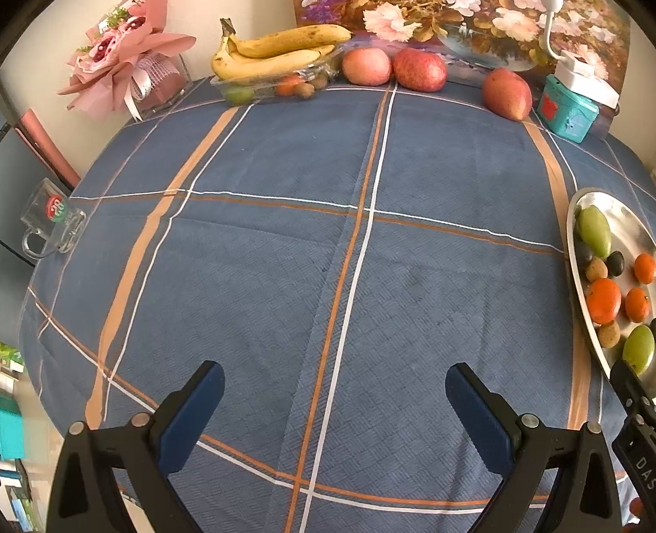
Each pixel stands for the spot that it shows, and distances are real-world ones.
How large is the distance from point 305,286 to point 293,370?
0.060m

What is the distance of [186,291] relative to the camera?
0.201 m

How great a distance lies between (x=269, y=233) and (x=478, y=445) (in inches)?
7.87

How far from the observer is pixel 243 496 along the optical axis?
0.122m

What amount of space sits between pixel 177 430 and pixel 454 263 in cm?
19.3

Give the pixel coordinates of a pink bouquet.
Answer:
(120, 62)

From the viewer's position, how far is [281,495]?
12.2 cm

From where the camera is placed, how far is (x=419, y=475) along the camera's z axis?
0.393ft

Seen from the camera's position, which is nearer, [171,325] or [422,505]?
[422,505]

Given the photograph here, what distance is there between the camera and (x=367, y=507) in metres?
0.114

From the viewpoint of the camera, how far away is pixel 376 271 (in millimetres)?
188

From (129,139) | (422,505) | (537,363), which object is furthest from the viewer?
(129,139)

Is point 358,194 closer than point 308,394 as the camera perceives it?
No

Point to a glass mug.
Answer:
[53,224]

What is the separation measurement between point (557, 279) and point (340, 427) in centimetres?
20.7

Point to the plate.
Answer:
(632, 222)

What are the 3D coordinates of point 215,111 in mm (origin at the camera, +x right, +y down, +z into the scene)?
(-176, -246, 342)

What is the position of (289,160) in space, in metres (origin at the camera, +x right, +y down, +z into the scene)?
(-0.039, -0.107, 0.253)

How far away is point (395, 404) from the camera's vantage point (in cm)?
14.5

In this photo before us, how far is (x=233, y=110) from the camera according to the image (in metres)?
0.328
